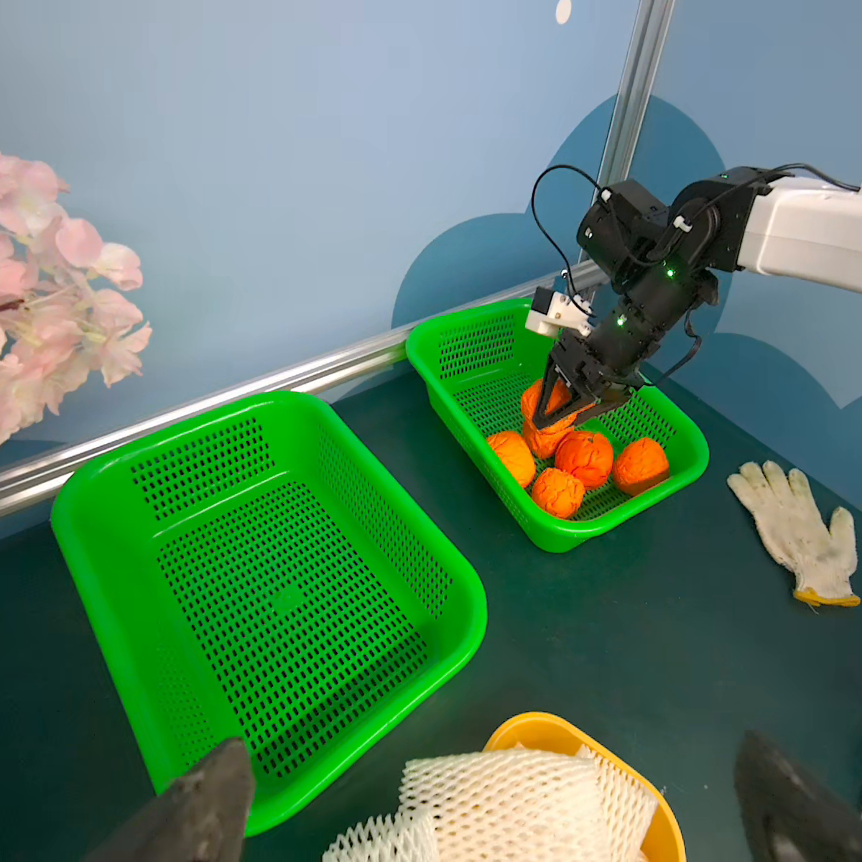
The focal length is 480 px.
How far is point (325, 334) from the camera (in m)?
0.631
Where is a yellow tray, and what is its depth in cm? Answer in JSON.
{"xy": [542, 731], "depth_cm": 39.6}
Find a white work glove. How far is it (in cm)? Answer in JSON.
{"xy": [815, 549], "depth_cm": 59.9}
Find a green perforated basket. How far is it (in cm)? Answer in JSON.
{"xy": [284, 600], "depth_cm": 48.2}
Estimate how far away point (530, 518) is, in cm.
48.7
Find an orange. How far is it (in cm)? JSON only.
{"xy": [585, 450], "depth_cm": 57.8}
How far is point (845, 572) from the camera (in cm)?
58.4
